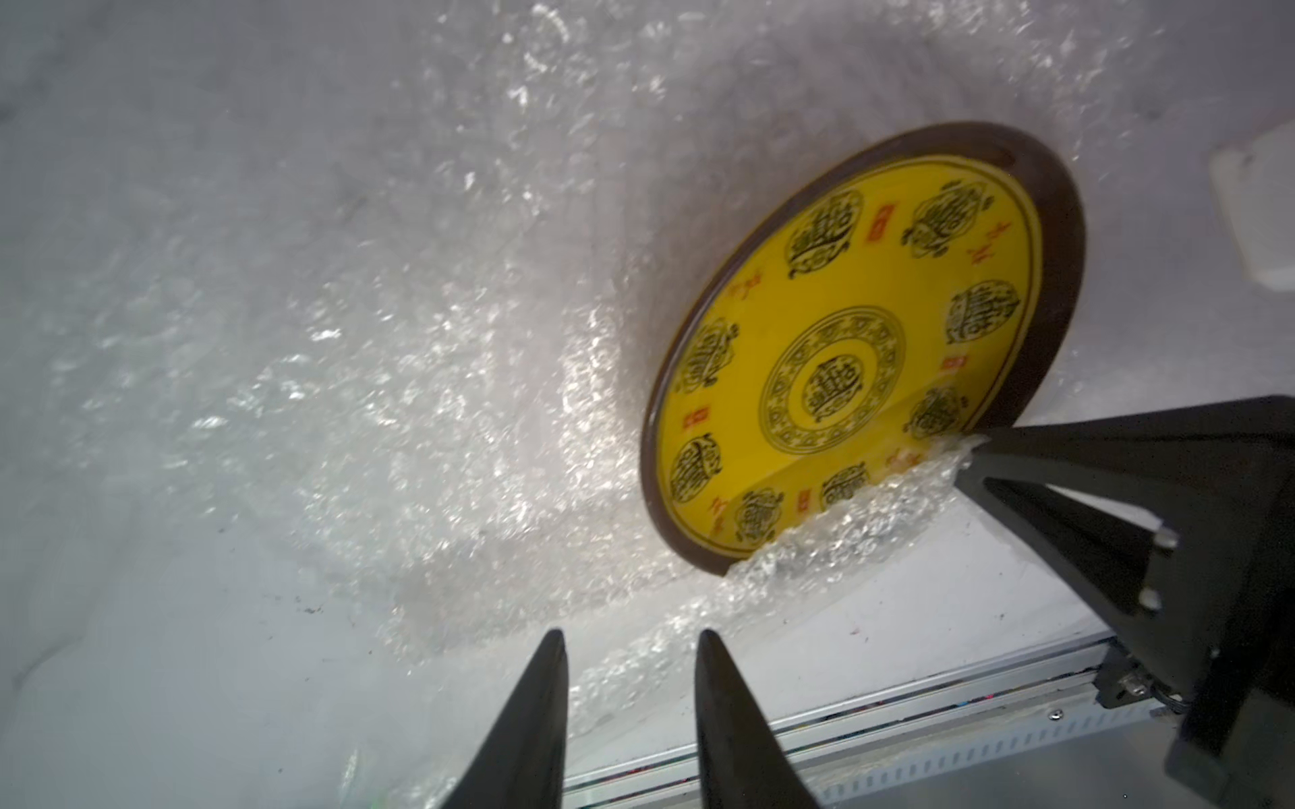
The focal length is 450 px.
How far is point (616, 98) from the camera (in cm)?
12.2
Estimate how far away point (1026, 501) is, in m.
0.166
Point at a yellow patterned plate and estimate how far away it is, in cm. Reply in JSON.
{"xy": [874, 330], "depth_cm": 15.6}
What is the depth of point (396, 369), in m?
0.150
